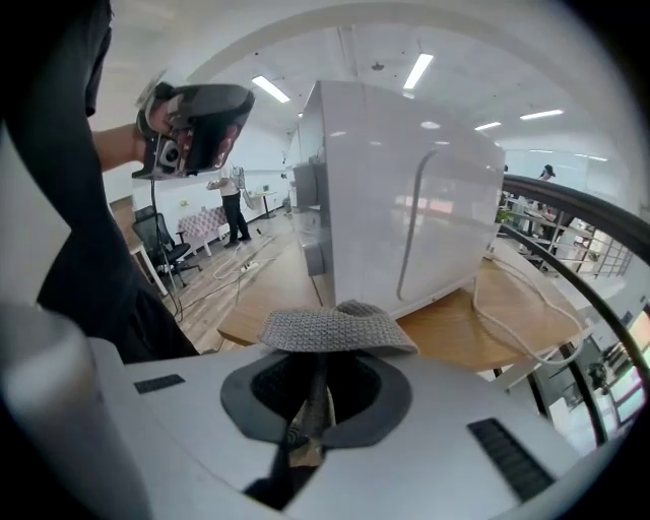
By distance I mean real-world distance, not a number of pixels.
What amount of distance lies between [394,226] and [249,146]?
5011mm

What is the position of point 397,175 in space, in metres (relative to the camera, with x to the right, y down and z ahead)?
(0.054, -0.063, 0.101)

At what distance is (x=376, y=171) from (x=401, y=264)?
0.092 metres

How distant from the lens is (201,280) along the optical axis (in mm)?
1773

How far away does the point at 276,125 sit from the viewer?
4.055 meters

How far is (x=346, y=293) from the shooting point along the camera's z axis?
0.455ft

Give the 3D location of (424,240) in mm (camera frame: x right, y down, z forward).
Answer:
(100, -19, 139)

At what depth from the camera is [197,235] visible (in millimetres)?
2257

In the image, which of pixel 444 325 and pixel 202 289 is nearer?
pixel 444 325

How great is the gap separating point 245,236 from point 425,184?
3429 millimetres

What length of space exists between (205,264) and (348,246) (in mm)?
2853

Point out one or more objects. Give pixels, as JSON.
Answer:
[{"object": "grey knitted cloth", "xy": [335, 329]}]

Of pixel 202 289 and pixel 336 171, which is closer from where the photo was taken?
pixel 336 171

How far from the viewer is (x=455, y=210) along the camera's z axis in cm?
13.8

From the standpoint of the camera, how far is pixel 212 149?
14.2cm

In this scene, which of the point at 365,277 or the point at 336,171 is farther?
the point at 365,277

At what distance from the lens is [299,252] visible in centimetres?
43.7

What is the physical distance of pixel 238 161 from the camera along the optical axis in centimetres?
326.7
